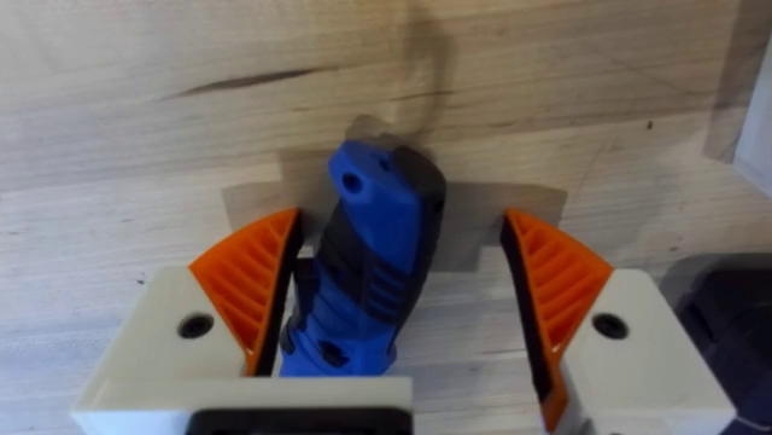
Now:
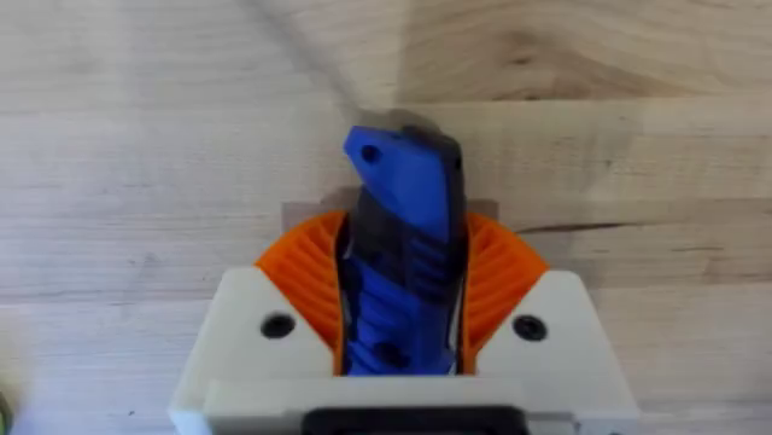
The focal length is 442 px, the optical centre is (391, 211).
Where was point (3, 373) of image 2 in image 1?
out of view
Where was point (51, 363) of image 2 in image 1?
out of view
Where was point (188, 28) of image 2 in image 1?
out of view
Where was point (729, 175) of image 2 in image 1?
out of view
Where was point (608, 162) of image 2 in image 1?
out of view
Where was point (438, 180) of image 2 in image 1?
moved
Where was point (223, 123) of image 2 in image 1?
out of view
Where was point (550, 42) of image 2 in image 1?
out of view
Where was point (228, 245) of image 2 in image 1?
out of view
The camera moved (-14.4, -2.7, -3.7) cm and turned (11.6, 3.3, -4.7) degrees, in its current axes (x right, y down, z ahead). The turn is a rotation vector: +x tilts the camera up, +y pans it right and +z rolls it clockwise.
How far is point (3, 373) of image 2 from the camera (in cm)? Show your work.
Same point in image 1: out of view, so can't triangulate
Depth ≈ 23.2 cm
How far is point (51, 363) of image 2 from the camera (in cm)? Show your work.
Same point in image 1: out of view, so can't triangulate
Depth ≈ 23.0 cm
